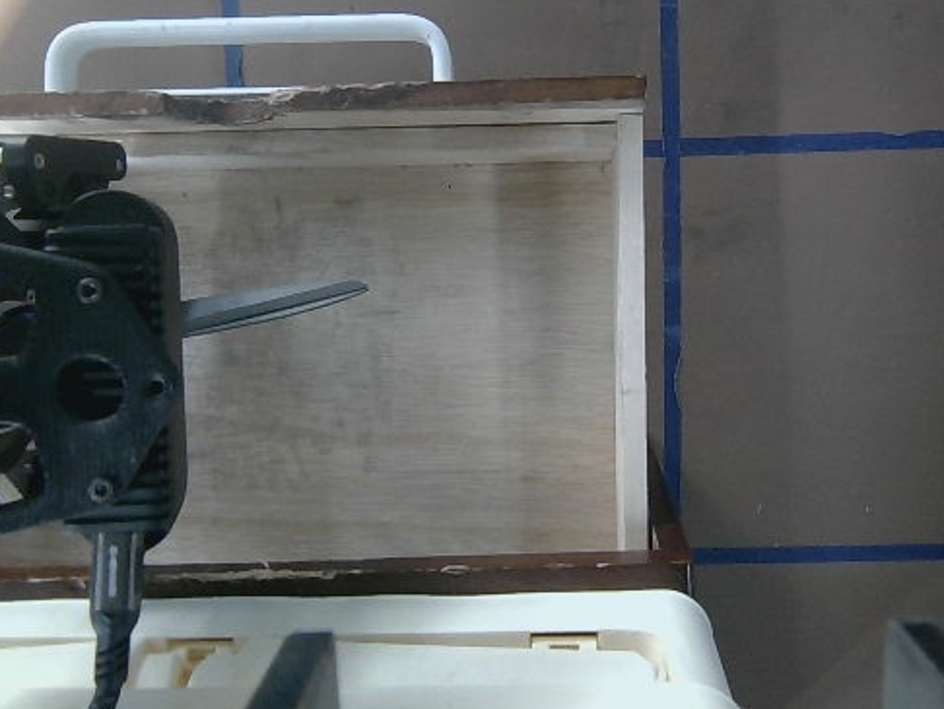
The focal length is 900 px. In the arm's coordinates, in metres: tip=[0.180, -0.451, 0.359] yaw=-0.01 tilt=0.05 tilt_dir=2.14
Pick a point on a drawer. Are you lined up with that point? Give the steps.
Drawer: pixel (628, 335)
Where the gripper would land: (583, 412)
Offset right in the image ≈ 0.017 m
Offset up in the image ≈ 0.037 m
Image right, in the arm's axes = (cos(yaw), sin(yaw)) = (cos(-0.01), sin(-0.01)) = (1.000, -0.010)
Image up, in the arm's axes = (-sin(yaw), cos(yaw)) = (0.010, 1.000)
Move = offset right * image right + offset up * image up = 0.017 * (1.000, -0.010) + 0.037 * (0.010, 1.000) = (0.017, 0.037) m
Target = tip + move = (0.180, -0.451) + (0.017, 0.037) = (0.197, -0.414) m
Distance to move = sqrt(0.017^2 + 0.037^2) = 0.041 m
Lined up (within 0.02 m)? 0.041 >= 0.02, so no
